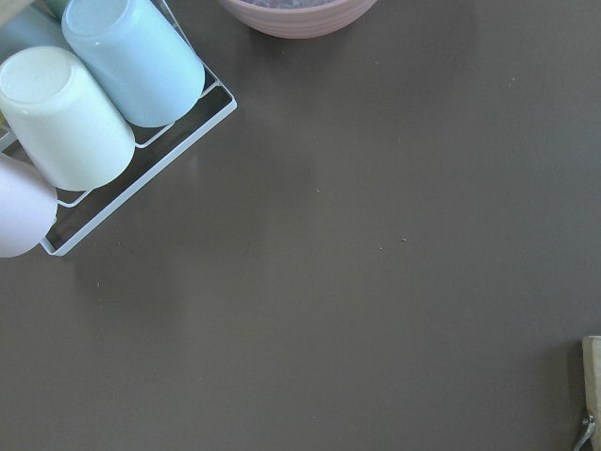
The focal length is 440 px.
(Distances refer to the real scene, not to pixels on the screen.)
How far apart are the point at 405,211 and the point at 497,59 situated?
171 mm

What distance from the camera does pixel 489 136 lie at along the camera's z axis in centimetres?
40.3

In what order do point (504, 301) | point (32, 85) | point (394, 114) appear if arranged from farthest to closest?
1. point (394, 114)
2. point (504, 301)
3. point (32, 85)

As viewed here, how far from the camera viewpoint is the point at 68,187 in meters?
0.327

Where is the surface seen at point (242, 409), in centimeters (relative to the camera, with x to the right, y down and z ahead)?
(-5.1, 16.0, 38.1)

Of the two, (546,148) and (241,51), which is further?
(241,51)

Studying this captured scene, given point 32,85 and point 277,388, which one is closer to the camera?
point 32,85

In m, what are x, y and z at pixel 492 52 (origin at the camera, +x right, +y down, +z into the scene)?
(0.182, -0.164, 0.416)

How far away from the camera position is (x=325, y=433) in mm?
372

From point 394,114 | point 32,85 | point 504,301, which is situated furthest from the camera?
point 394,114

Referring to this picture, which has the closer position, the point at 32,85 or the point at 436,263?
the point at 32,85

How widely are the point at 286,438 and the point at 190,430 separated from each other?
8.5 cm

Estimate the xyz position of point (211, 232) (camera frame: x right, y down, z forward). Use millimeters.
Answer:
(-83, 7, 410)

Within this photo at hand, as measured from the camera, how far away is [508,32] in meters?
0.418

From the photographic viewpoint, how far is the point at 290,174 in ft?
1.354

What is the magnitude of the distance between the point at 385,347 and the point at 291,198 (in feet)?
0.517

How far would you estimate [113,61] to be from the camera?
288 millimetres

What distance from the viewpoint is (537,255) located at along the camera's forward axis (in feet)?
1.254

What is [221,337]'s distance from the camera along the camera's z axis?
393 mm

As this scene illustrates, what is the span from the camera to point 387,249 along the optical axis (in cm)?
39.4

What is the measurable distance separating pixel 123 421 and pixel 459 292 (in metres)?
0.318

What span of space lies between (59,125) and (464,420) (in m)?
0.380

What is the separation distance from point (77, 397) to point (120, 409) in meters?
0.041
